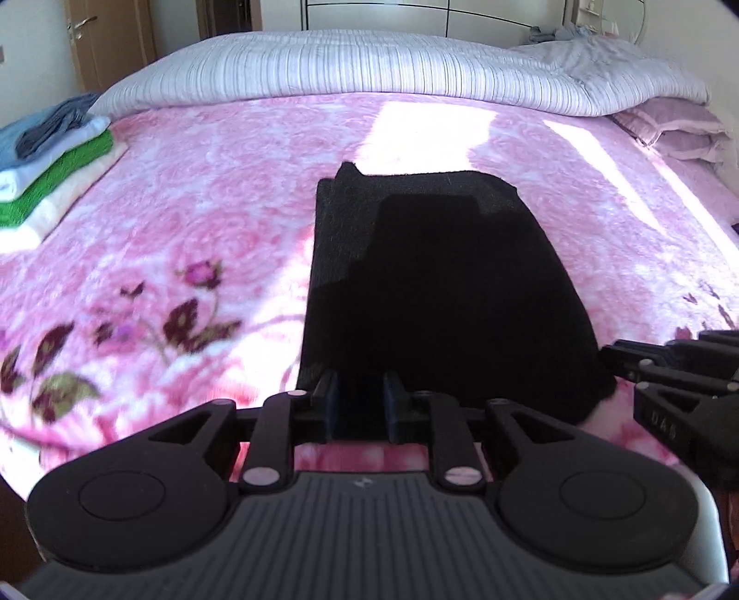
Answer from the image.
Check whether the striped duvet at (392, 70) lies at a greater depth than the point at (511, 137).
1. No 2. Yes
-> 2.
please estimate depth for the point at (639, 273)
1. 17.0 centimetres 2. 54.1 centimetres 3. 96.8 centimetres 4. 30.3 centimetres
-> 4.
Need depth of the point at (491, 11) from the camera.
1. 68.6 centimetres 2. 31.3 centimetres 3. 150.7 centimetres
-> 3.
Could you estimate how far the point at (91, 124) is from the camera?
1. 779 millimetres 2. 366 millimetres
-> 2.
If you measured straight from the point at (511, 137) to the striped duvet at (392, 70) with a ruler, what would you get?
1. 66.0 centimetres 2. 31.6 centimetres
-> 2.
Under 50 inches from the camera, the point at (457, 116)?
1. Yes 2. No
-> 1.
